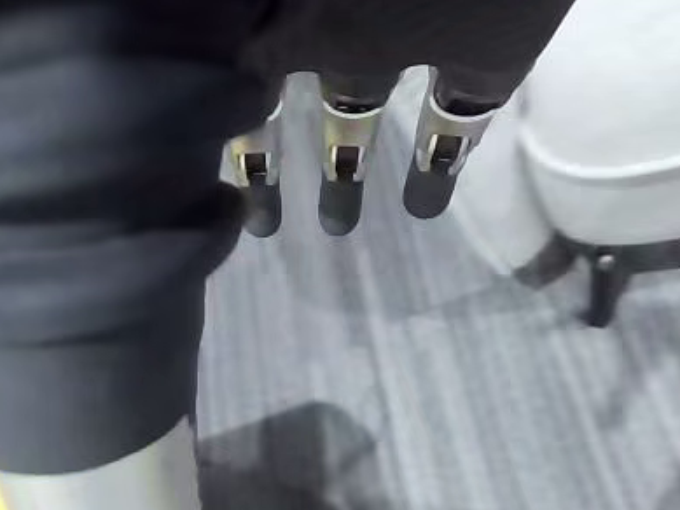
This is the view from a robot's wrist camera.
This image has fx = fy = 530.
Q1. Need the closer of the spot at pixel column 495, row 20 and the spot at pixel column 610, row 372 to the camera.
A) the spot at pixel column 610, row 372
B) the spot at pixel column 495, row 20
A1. B)

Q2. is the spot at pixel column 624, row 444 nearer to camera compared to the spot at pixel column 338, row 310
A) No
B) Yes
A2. B)

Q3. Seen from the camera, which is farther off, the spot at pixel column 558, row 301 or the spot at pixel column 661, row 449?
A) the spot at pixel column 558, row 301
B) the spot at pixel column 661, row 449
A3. A)

